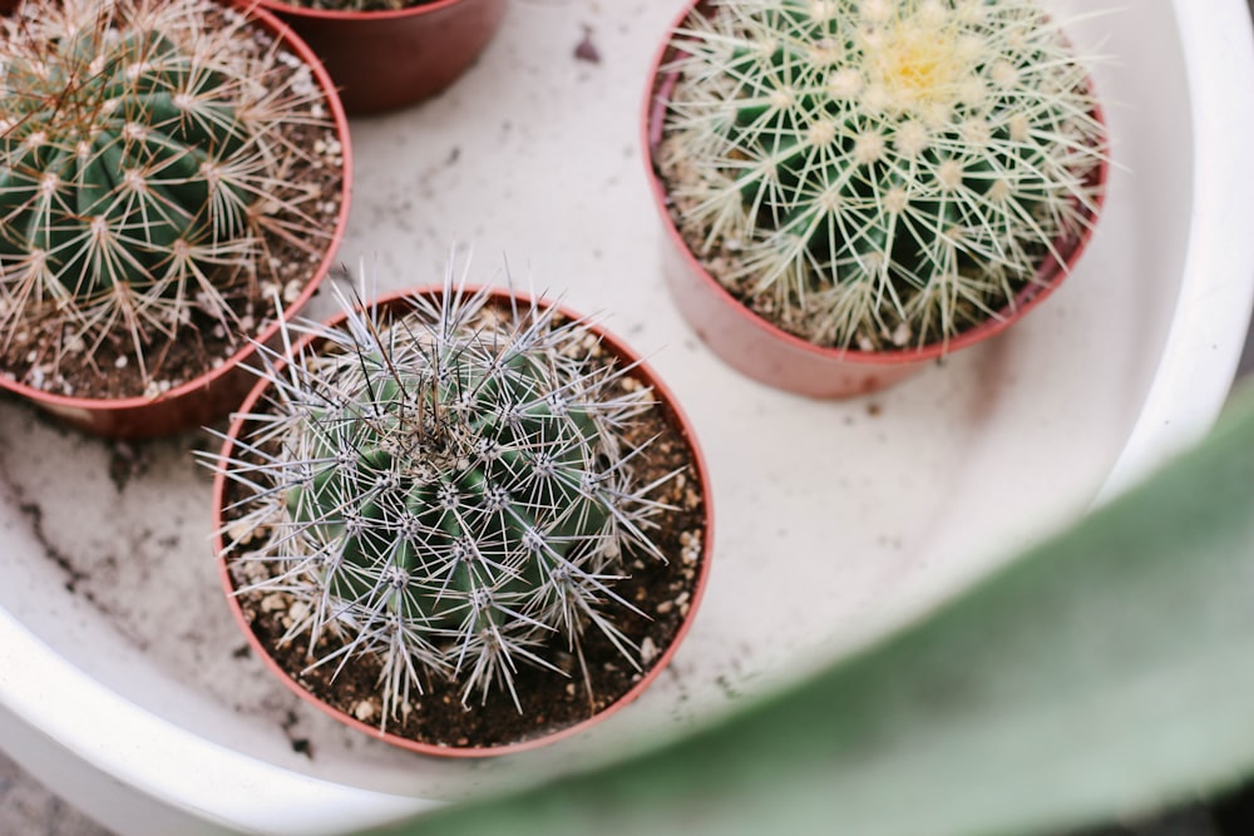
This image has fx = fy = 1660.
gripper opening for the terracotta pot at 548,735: 4 inches.
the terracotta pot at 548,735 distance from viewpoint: 13 inches.
